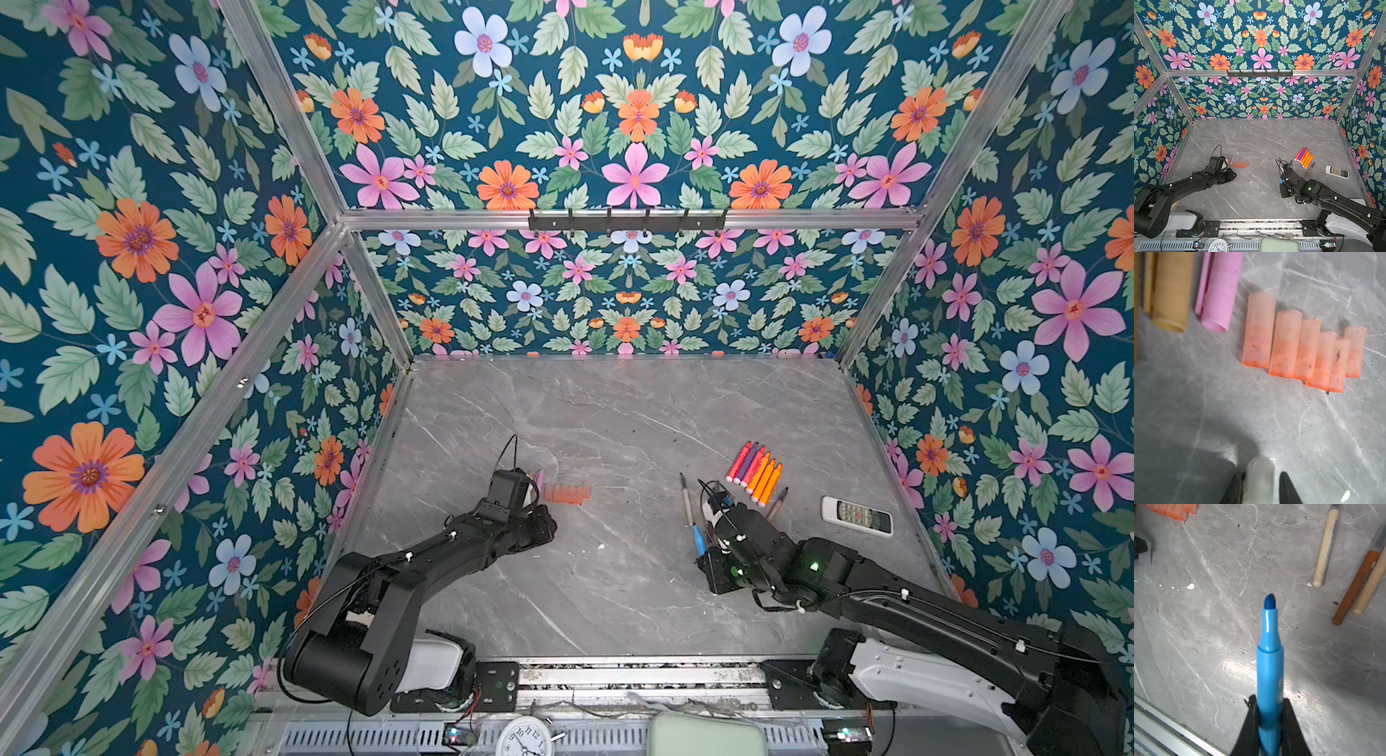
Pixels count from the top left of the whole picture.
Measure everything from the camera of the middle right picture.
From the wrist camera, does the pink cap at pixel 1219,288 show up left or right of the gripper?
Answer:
left
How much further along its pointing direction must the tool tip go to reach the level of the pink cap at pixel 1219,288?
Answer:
24 millimeters
